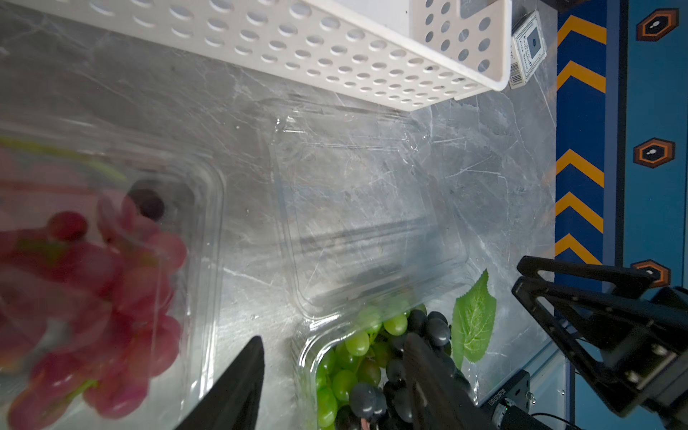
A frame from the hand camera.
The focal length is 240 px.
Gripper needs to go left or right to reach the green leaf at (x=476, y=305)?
Right.
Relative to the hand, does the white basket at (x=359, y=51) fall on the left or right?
Right.
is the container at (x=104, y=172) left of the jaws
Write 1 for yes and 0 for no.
1
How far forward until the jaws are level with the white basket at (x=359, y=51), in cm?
9.4 cm.
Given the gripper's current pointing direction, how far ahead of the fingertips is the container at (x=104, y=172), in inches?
2.3 in.
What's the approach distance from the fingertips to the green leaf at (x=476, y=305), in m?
0.088 m.
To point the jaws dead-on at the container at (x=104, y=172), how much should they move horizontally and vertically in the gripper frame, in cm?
Left by 12.0 cm, up by 4.9 cm.
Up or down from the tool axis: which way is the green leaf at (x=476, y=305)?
Down.
